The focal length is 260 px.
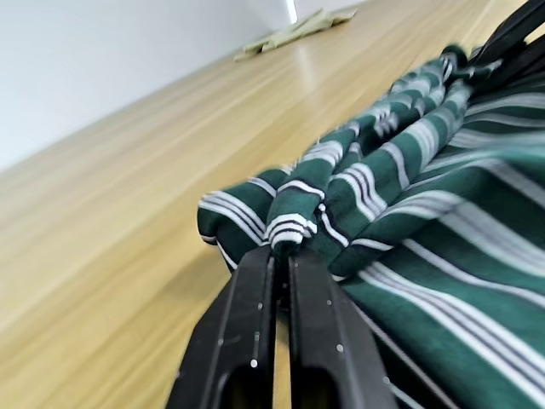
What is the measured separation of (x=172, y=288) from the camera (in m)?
0.141

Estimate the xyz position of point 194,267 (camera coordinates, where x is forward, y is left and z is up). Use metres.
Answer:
(0.149, 0.047, -0.025)

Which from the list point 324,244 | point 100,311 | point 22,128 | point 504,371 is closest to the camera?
point 504,371

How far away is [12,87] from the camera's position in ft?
1.564

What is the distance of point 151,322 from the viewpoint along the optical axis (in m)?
0.129

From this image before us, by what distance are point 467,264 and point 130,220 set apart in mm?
222

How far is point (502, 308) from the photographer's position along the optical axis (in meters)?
0.078

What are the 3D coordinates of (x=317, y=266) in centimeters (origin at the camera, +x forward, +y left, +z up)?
(8.0, -1.3, -1.3)

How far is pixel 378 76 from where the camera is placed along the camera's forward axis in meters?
0.288

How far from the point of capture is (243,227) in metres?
0.111

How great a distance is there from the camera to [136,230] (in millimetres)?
195

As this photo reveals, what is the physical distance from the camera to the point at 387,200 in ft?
0.415

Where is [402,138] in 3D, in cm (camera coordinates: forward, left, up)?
(14.2, -7.0, 4.7)

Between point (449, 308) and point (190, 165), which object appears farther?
point (190, 165)

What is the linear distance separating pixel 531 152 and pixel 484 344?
3.34 inches

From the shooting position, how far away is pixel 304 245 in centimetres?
9.4

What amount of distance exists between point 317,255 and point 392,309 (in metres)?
0.031

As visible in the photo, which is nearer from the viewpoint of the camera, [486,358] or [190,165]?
[486,358]

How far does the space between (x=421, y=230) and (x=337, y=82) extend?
0.895 feet

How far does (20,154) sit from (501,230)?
740mm

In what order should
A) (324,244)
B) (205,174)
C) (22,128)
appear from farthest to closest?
1. (22,128)
2. (205,174)
3. (324,244)

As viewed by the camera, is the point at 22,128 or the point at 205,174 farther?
the point at 22,128

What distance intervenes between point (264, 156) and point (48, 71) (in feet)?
1.925
